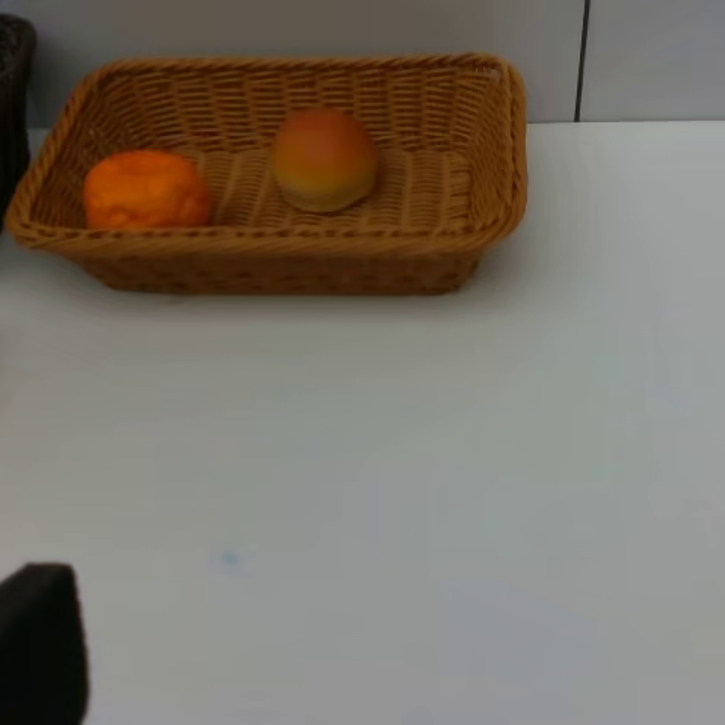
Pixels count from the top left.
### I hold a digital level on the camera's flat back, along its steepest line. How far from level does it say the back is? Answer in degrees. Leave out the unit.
44

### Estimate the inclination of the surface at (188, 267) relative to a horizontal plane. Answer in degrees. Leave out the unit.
62

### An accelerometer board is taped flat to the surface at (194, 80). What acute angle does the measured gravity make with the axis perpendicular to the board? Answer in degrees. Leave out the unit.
80

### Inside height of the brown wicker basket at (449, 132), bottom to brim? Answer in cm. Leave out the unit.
5.9

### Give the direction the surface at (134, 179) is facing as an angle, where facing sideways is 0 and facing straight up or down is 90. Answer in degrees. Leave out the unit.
84

